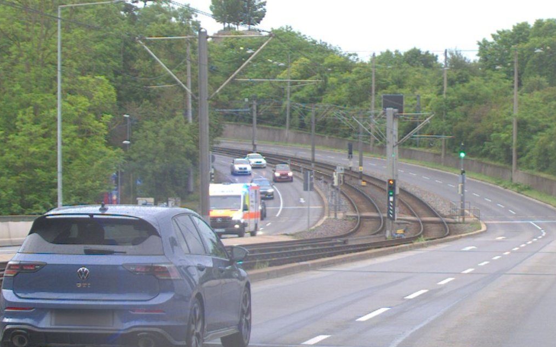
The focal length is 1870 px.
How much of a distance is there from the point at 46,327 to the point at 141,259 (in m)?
0.95

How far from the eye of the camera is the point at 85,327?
1507 centimetres

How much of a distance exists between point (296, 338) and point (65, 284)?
17.5 feet

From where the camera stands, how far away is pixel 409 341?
66.0 ft

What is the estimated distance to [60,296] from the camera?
50.4 feet

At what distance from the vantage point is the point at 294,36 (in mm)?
51682

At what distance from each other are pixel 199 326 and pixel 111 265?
1.18 m

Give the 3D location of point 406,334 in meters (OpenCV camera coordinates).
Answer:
(1.44, 1.79, 20.82)

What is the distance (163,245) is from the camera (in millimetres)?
15432

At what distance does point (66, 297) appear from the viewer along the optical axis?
603 inches

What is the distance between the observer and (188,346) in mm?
15556

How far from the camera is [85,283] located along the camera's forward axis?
15.3 metres

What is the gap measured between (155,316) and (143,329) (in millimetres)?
137

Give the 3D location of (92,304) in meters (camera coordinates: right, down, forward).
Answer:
(-1.52, 1.07, 15.29)

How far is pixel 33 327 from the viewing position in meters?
15.3

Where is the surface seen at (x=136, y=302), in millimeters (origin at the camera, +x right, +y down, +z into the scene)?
(-1163, 1053, 15330)
